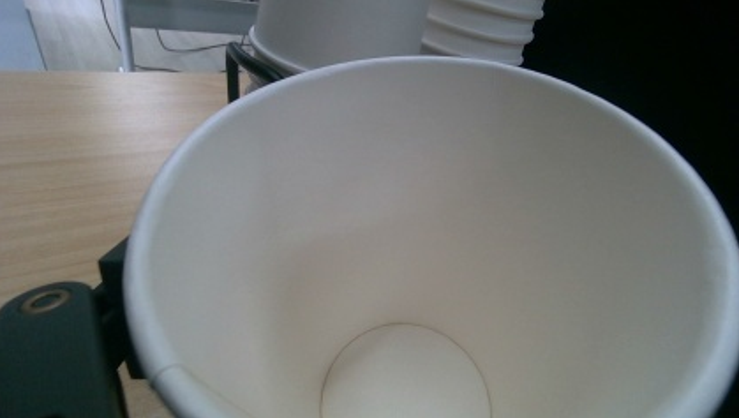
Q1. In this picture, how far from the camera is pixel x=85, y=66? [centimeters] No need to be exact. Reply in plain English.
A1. Roughly 166 cm from the viewpoint.

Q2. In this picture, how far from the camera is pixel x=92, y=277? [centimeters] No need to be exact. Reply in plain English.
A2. Roughly 21 cm from the viewpoint.

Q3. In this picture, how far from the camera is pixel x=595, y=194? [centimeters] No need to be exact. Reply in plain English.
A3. Roughly 9 cm from the viewpoint.

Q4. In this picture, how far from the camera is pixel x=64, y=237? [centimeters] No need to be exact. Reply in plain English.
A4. Roughly 23 cm from the viewpoint.

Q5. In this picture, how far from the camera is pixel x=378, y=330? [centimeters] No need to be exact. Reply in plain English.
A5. Roughly 16 cm from the viewpoint.

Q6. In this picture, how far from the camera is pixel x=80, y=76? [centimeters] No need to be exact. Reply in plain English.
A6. Roughly 38 cm from the viewpoint.

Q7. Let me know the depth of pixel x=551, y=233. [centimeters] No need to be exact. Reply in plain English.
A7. It's 10 cm away.

